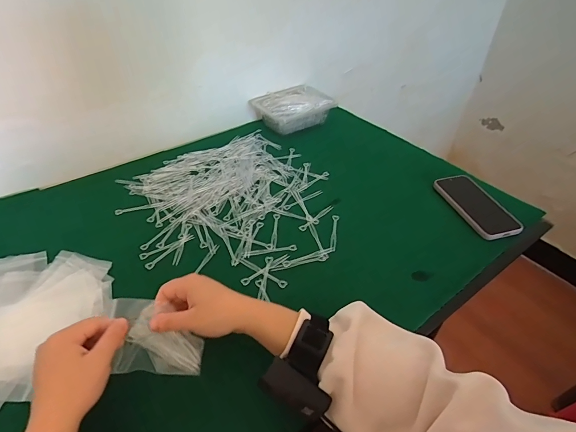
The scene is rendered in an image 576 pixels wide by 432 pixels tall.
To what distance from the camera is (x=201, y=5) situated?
77.2 cm

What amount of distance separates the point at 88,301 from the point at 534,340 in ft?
4.621

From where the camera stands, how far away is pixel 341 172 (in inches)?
27.62

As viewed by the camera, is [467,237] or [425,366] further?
[467,237]

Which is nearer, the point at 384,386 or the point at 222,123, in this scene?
the point at 384,386

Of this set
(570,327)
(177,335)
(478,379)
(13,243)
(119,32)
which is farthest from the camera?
(570,327)

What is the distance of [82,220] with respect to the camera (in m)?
0.581

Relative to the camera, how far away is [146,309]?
0.403 meters

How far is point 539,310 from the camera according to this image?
1.245 meters

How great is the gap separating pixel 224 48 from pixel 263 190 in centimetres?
38.9

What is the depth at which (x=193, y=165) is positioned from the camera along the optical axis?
708 millimetres

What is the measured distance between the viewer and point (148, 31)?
0.782 metres

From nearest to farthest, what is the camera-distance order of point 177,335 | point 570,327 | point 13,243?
point 177,335 < point 13,243 < point 570,327

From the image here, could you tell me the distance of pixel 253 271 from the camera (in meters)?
0.515

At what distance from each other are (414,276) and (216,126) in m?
0.595

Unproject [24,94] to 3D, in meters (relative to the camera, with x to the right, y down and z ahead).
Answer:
(-0.565, -0.261, 0.750)

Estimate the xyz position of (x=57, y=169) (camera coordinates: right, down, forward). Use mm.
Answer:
(-538, -108, 816)

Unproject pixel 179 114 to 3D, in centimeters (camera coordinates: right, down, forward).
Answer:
(-26.7, -24.9, 86.0)

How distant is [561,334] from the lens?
1.216 meters

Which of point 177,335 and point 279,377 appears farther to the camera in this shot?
point 177,335

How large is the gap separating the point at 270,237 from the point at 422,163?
1.133ft

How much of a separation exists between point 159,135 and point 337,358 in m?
0.726

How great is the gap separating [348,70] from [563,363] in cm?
118.9
